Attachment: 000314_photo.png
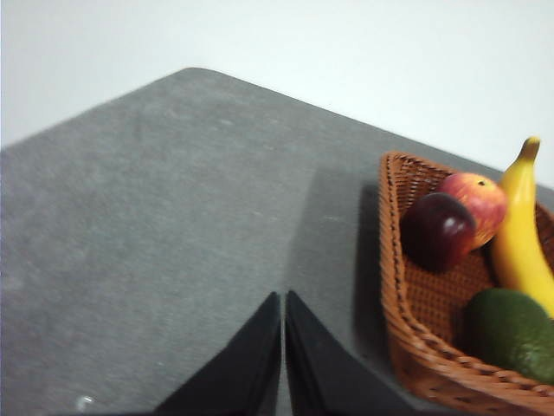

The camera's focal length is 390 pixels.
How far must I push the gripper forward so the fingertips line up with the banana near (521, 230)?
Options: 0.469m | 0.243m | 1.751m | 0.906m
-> 0.243m
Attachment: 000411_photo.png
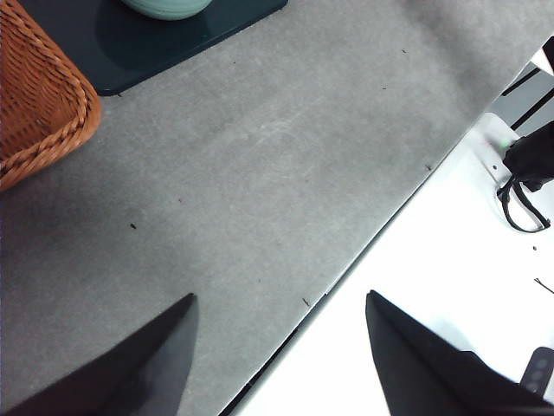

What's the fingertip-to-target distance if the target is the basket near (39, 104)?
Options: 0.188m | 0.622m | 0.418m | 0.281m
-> 0.281m
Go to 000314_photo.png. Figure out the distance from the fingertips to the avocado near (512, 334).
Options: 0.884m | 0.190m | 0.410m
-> 0.190m
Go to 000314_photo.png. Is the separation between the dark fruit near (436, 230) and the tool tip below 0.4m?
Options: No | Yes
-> Yes
